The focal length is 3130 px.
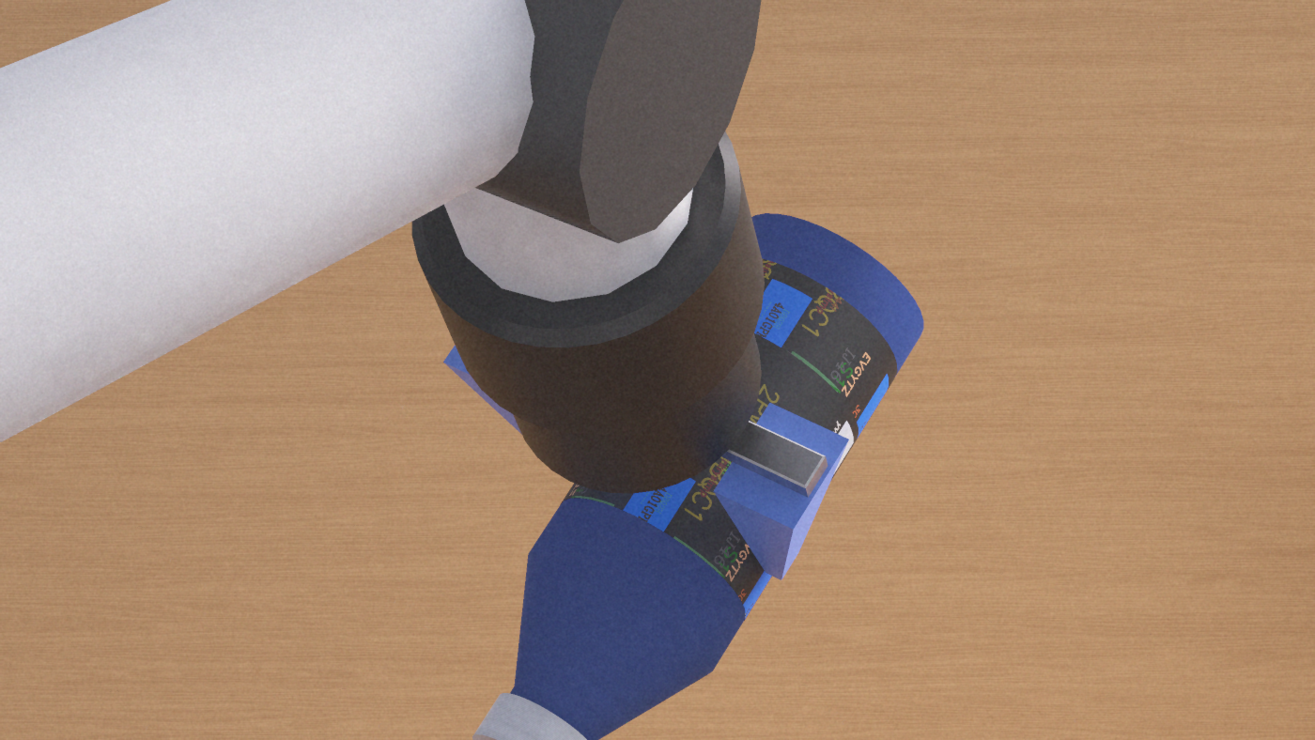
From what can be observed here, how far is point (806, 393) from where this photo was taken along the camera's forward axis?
32.51 inches

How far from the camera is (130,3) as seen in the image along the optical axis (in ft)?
9.614

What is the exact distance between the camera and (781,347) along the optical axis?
827 millimetres

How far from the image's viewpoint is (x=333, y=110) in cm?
54.5

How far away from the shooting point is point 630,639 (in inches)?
31.59

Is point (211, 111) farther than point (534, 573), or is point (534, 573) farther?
point (534, 573)

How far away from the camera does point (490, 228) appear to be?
2.175ft

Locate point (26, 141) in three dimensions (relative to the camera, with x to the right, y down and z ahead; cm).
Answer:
(-9.9, -3.6, 49.3)

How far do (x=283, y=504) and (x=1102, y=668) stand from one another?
645mm

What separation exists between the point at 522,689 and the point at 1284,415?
179.2 cm

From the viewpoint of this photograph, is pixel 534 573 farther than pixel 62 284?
Yes

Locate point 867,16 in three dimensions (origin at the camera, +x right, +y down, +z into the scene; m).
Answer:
(0.195, -0.329, 2.914)

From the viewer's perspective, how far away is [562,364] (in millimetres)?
688

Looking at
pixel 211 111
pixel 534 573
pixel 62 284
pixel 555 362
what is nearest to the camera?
pixel 62 284

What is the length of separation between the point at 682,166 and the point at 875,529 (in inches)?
70.81

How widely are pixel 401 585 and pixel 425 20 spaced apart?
183.0 centimetres

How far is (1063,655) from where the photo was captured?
7.638 feet

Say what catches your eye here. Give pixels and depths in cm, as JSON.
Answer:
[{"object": "bottle", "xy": [677, 548], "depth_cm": 80.5}]
